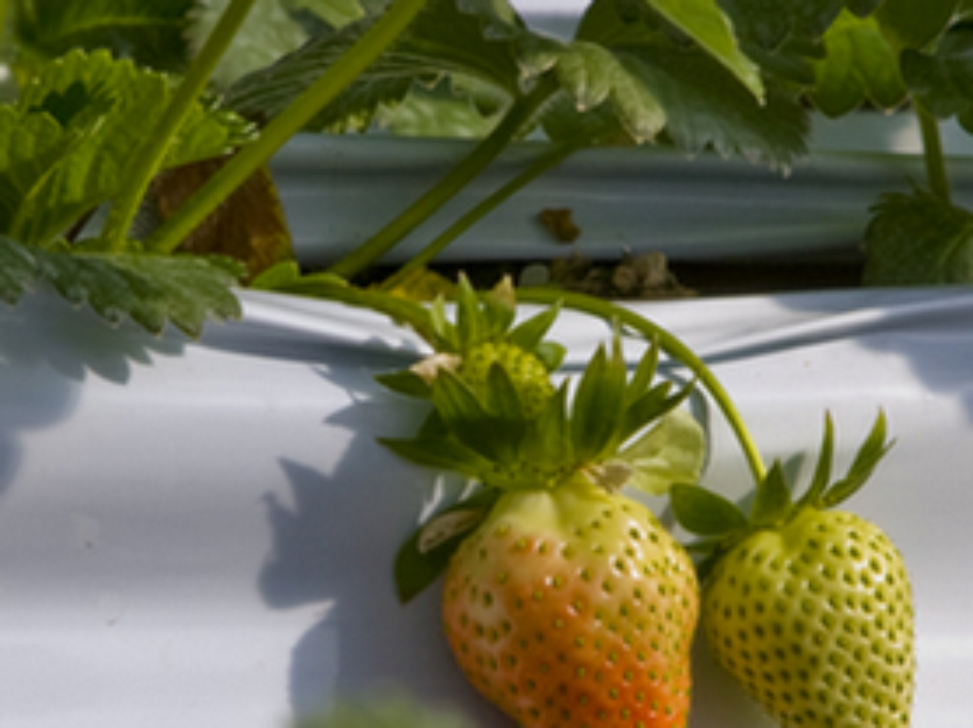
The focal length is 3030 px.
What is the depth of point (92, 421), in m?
0.389
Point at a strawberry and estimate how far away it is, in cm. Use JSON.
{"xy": [561, 554], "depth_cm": 37.4}
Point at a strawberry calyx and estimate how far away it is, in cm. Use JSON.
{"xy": [533, 425], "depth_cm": 38.5}
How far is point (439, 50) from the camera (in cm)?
42.8
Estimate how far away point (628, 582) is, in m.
0.378
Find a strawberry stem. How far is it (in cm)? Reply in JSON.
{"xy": [666, 348], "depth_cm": 40.3}
